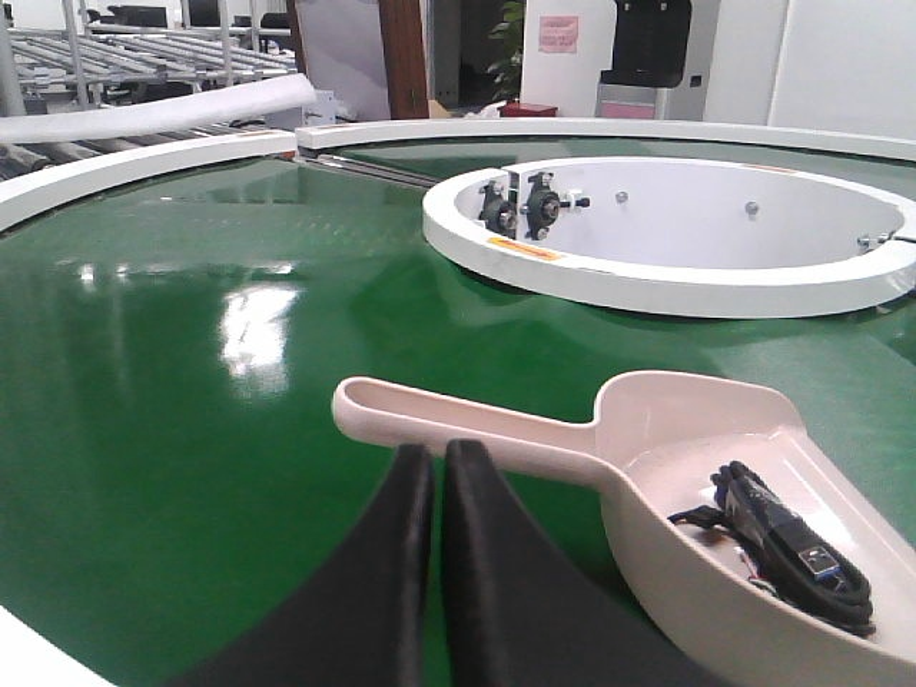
- required lateral move for the dustpan at pixel (659,537): right
- in-hand camera vertical offset from the gripper's centerline to the dustpan at pixel (659,537) (meters): down by 0.111
